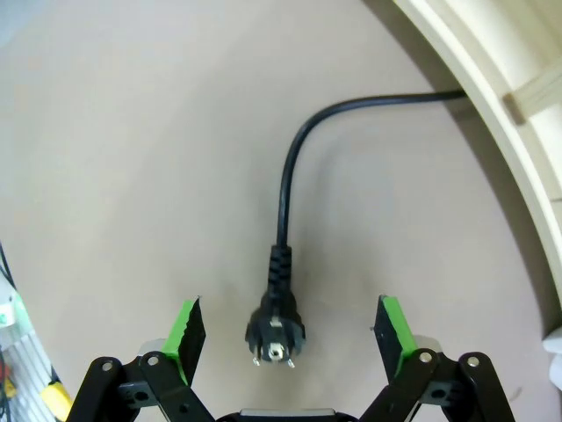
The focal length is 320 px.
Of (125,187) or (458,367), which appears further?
(125,187)

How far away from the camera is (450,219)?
20.6cm

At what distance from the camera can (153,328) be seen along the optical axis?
0.217m

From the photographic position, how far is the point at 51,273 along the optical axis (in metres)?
0.225

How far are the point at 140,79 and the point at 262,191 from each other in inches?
5.55

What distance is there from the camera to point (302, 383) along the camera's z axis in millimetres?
209

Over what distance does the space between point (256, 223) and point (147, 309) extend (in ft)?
0.347

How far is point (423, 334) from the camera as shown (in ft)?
0.669

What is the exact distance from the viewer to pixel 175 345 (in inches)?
4.09

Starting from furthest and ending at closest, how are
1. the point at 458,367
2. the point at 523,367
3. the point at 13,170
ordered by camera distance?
the point at 13,170 > the point at 523,367 > the point at 458,367

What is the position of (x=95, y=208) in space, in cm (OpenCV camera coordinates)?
(-14.9, -0.7, 22.5)

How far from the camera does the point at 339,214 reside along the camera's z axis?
0.212 m

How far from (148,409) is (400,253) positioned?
235 millimetres

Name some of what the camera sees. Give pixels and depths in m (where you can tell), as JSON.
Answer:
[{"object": "cable", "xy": [285, 180]}, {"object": "round black plug", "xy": [277, 329], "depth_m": 0.176}]

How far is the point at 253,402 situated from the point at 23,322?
1.369 ft

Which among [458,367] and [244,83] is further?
[244,83]

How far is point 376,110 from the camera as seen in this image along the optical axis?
212 mm

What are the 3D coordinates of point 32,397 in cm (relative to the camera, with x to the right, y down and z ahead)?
(-43.8, 31.6, 36.9)
